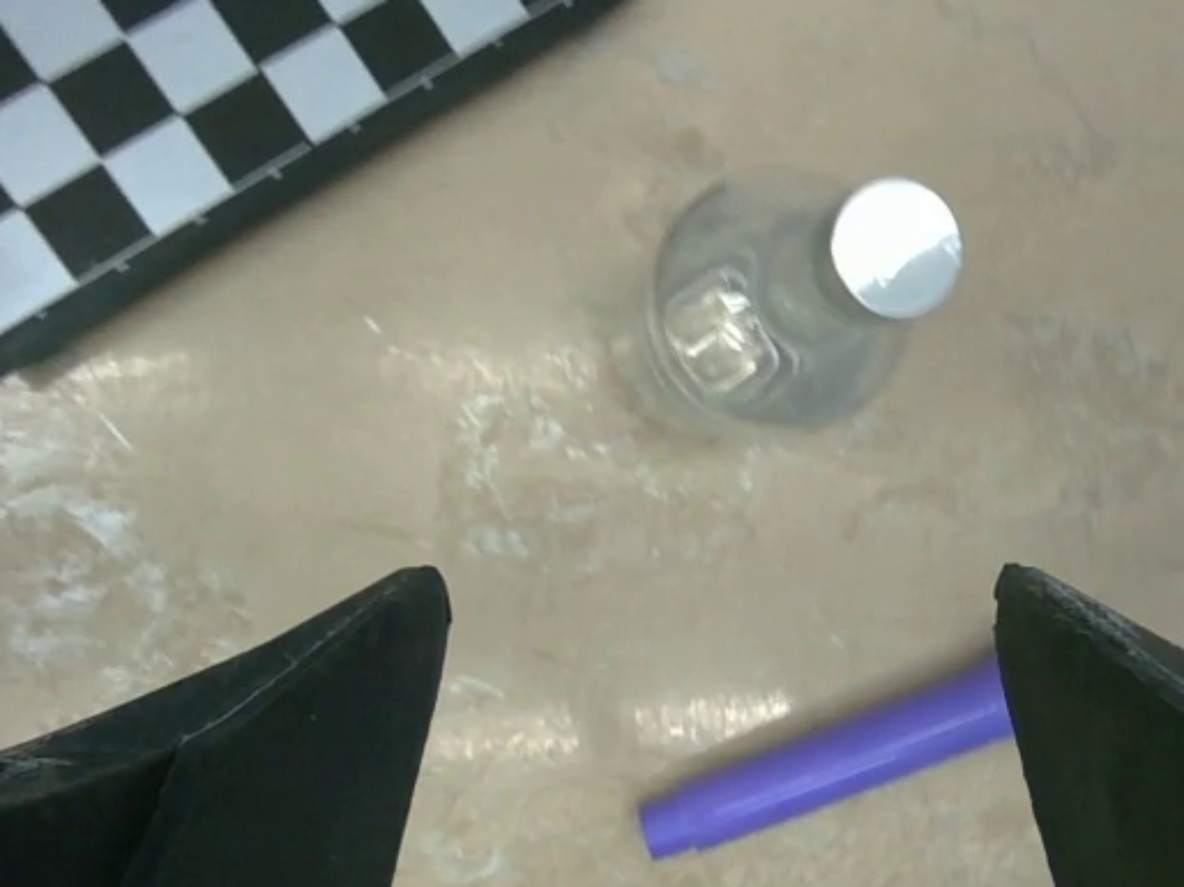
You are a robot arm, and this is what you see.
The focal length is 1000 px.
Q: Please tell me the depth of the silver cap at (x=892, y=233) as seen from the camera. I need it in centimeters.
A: 23 centimeters
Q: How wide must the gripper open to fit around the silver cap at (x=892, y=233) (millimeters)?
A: 32 millimeters
